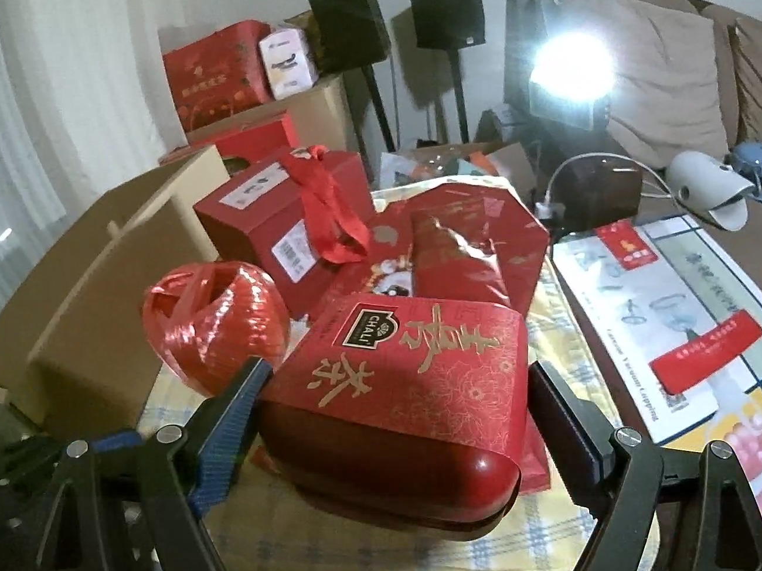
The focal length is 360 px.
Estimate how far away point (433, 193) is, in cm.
33.7
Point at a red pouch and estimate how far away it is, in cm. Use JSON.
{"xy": [217, 78], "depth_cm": 65.3}
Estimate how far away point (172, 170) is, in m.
0.42
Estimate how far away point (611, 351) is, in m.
0.30
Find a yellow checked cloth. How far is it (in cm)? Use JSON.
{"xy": [282, 549], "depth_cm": 14.5}
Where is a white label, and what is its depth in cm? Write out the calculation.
Position in the image: (292, 252)
Edges: (280, 264), (310, 244)
Span in pixels = sqrt((310 - 280)^2 + (264 - 244)^2) = 36 px
Actual span: about 2.8 cm
Depth = focal length * actual span / span in pixels = 360 * 2.8 / 36 = 28.0 cm
